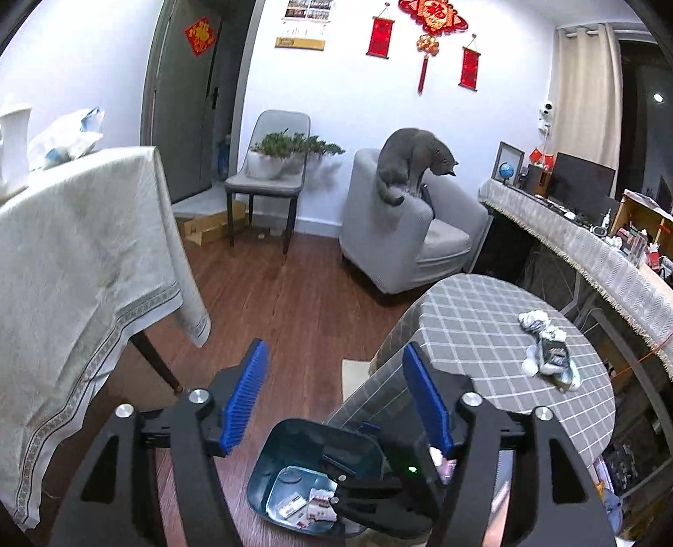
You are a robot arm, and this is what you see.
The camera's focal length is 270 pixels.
How far does the camera sit from the grey armchair @ (415, 245) (cm)? Answer: 107.3 centimeters
How far does the camera sit from the dark wrapper @ (546, 349) (cm)? Answer: 32.1 centimeters
How far does the camera sit from the grey checked cloth @ (479, 332) (cm)? Answer: 39.7 centimeters
How far does the camera sit from the grey cat @ (415, 164) (cm)? Answer: 94.9 centimeters
